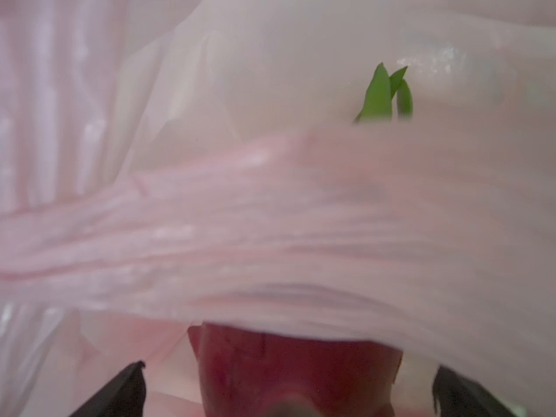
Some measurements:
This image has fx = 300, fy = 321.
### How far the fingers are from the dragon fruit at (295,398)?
approx. 0.006m

